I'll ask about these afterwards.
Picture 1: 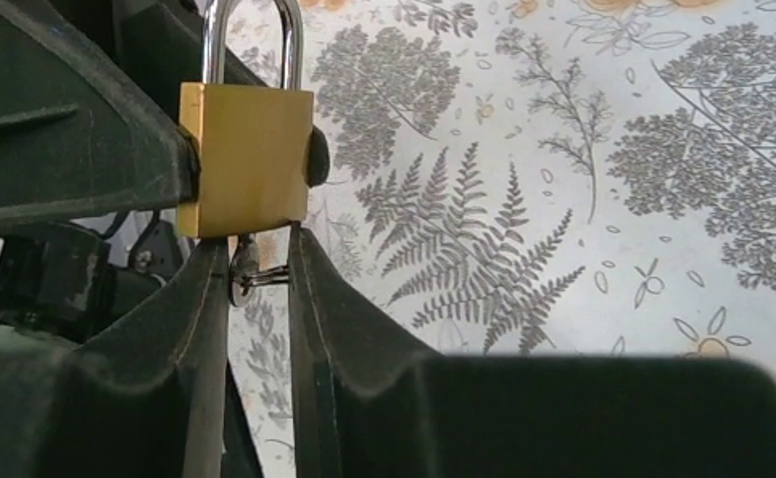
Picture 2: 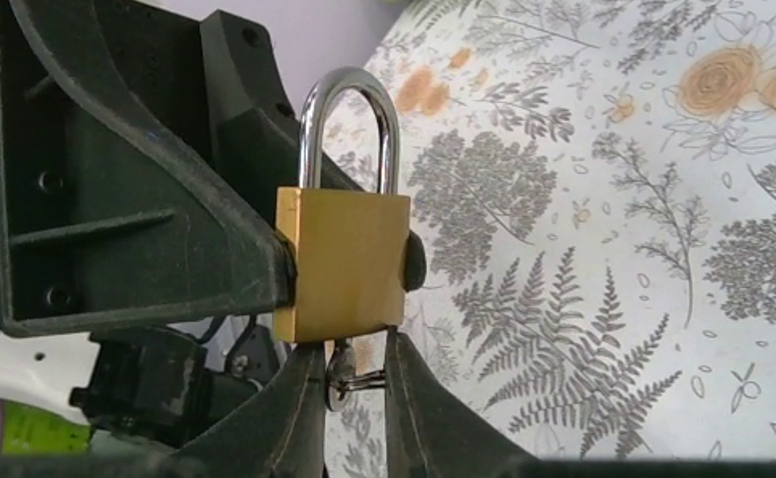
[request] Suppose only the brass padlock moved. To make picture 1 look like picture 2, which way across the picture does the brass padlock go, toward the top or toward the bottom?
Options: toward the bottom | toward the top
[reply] toward the bottom
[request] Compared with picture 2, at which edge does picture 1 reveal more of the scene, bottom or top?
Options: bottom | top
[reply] bottom
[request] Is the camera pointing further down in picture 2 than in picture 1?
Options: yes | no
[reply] no
